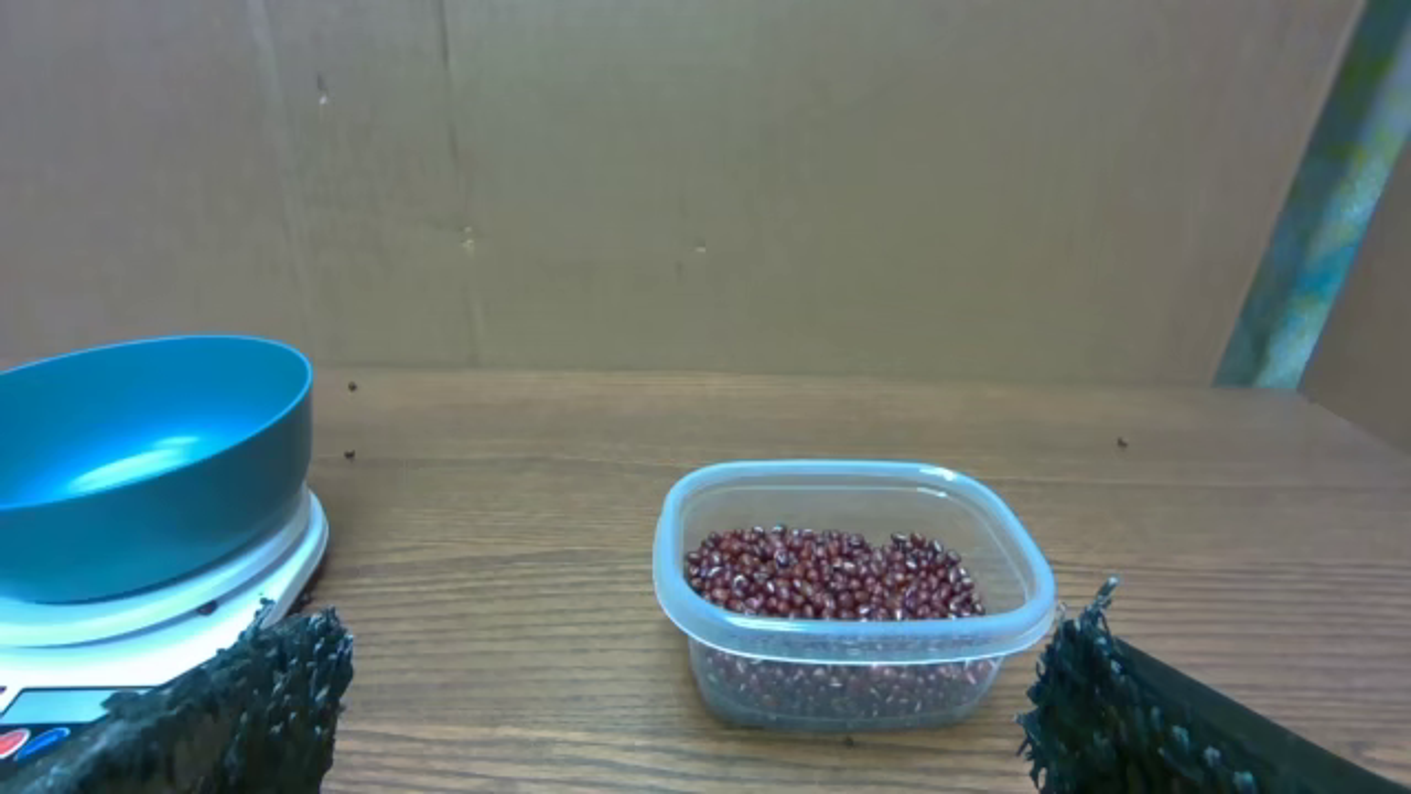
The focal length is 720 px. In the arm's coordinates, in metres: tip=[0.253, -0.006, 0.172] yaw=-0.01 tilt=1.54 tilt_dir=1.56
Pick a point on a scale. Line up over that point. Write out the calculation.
Scale: at (91, 649)
Spot straight below the gripper: below the picture
Offset right in the picture ≈ -0.251 m
Offset up in the picture ≈ 0.147 m
Picture right, in the arm's axes = (cos(yaw), sin(yaw)) = (cos(-0.01), sin(-0.01)) = (1.000, -0.010)
Picture up, in the arm's axes = (-sin(yaw), cos(yaw)) = (0.010, 1.000)
Move = offset right × picture right + offset up × picture up = -0.251 × (1.000, -0.010) + 0.147 × (0.010, 1.000) = (-0.250, 0.150) m
New position = tip + move = (0.253, -0.006) + (-0.250, 0.150) = (0.003, 0.144) m
Length of the move = √((-0.250)² + 0.150²) = 0.292 m
Lined up before the move (within 0.02 m)? 0.292 ≥ 0.02, so no
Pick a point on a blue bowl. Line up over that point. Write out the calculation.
Blue bowl: at (155, 426)
Spot straight below the gripper: below the picture
Offset right in the picture ≈ -0.303 m
Offset up in the picture ≈ 0.274 m
Picture right, in the arm's axes = (cos(yaw), sin(yaw)) = (cos(-0.01), sin(-0.01)) = (1.000, -0.010)
Picture up, in the arm's axes = (-sin(yaw), cos(yaw)) = (0.010, 1.000)
Move = offset right × picture right + offset up × picture up = -0.303 × (1.000, -0.010) + 0.274 × (0.010, 1.000) = (-0.300, 0.277) m
New position = tip + move = (0.253, -0.006) + (-0.300, 0.277) = (-0.047, 0.271) m
Length of the move = √((-0.300)² + 0.277²) = 0.408 m
Lined up before the move (within 0.02 m)? 0.408 ≥ 0.02, so no
